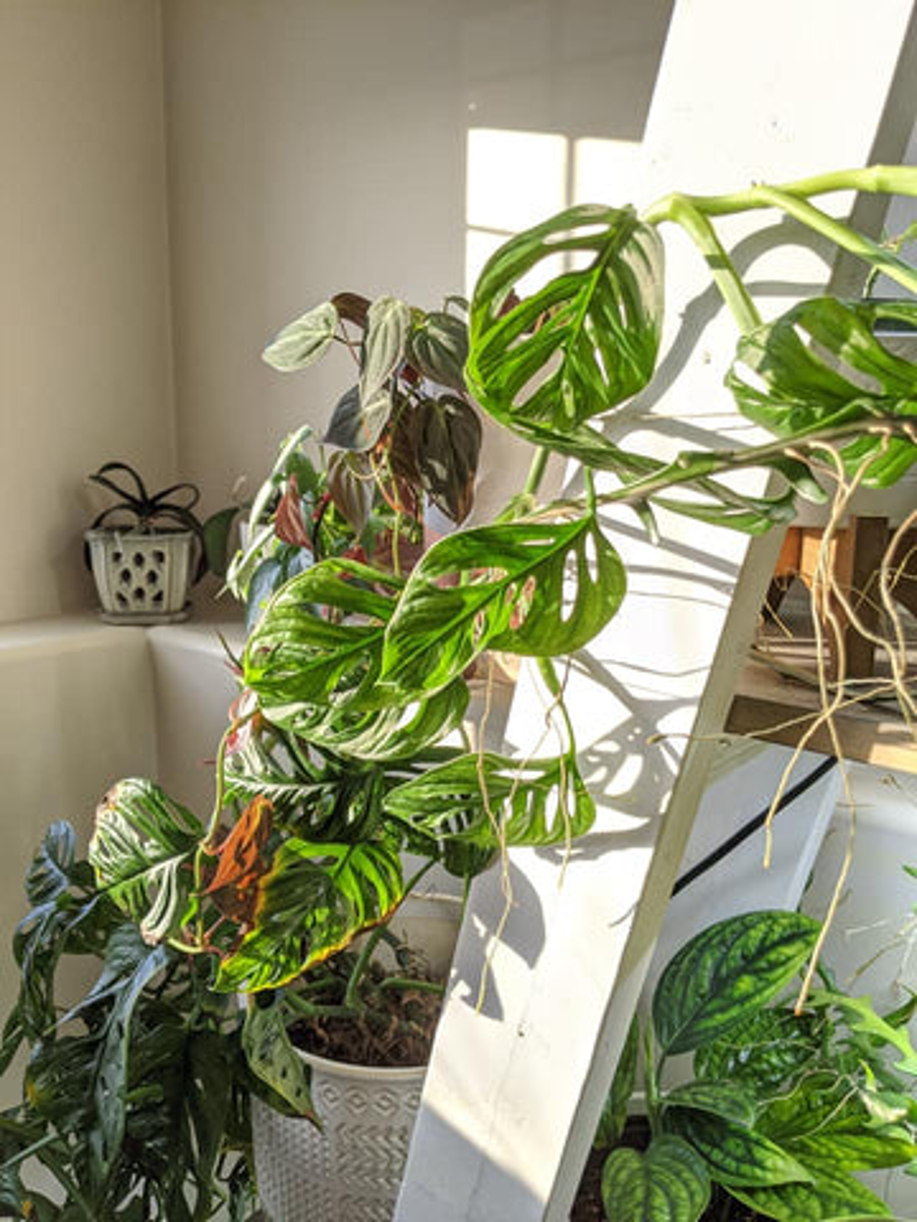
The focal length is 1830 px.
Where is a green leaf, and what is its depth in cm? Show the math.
Pixel: (500, 599)
Opposite edges: (385, 645), (615, 553)
Size in pixels = √((615 - 385)² + (645 - 553)²) = 248 px
Real size ≈ 15.1 cm
Depth = focal length · real size / size in pixels = 1830 · 15.1 / 248 = 111.4 cm
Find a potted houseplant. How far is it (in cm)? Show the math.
Pixel: (151, 548)
Opposite edges: (138, 474), (149, 622)
Size in pixels = √((149 - 138)² + (622 - 474)²) = 148 px
Real size ≈ 16.9 cm
Depth = focal length · real size / size in pixels = 1830 · 16.9 / 148 = 209.0 cm
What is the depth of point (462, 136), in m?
1.88
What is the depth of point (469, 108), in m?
1.87
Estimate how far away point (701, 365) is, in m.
1.15
